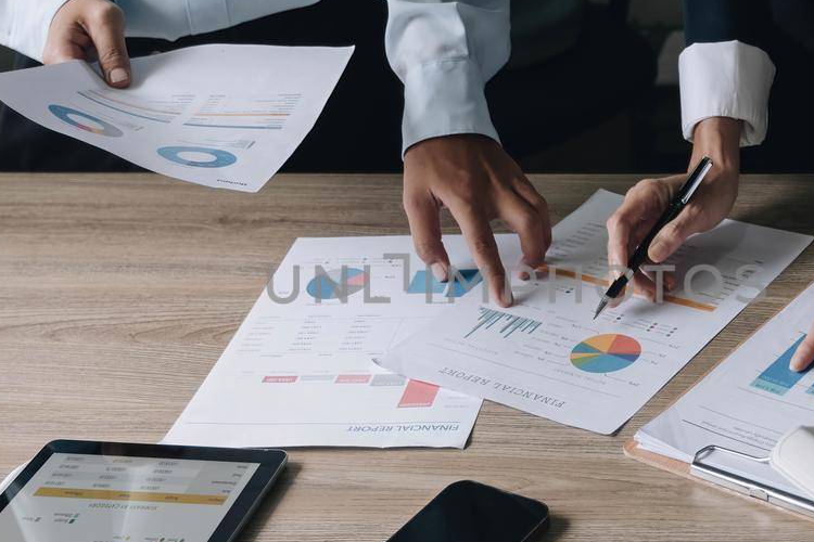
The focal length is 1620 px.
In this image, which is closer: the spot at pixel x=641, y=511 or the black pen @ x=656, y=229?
the spot at pixel x=641, y=511
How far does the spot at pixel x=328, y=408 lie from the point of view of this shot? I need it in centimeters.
95.1 centimeters
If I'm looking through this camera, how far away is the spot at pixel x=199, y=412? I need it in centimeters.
95.7 centimeters
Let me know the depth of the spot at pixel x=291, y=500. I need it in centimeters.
88.0 centimeters
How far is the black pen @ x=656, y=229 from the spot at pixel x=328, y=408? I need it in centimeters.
27.0 centimeters
